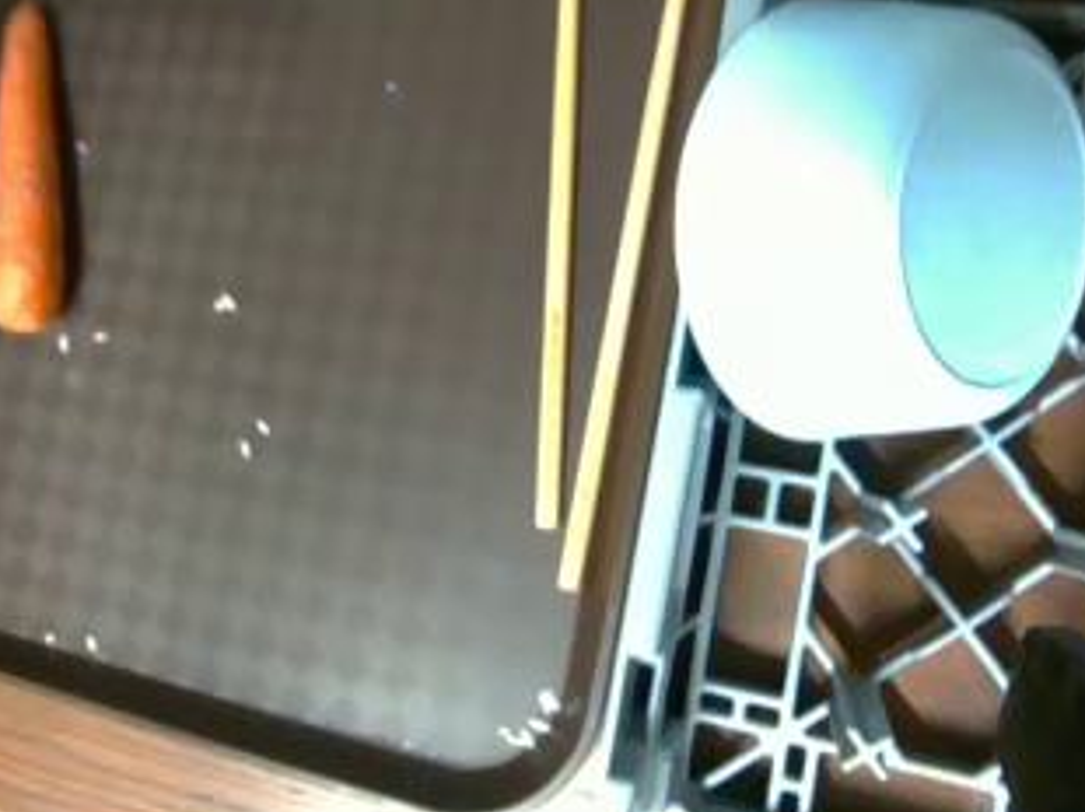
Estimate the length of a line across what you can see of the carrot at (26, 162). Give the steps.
Real span ≈ 13.5 cm
Edges: (26, 1), (26, 330)
Span in pixels = 330 - 1 = 329 px
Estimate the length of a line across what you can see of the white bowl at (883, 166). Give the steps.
Real span ≈ 10.4 cm
Edges: (885, 1), (885, 432)
Span in pixels = 432 - 1 = 431 px
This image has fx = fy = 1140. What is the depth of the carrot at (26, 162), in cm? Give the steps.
Distance from the camera = focal length · real span / span in pixels = 1140 · 13.5 / 329 = 46.8 cm
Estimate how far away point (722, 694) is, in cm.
34.3
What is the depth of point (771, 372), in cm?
27.3
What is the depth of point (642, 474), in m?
0.369
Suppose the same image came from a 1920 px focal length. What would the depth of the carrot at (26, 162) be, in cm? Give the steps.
Distance from the camera = focal length · real span / span in pixels = 1920 · 13.5 / 329 = 78.8 cm
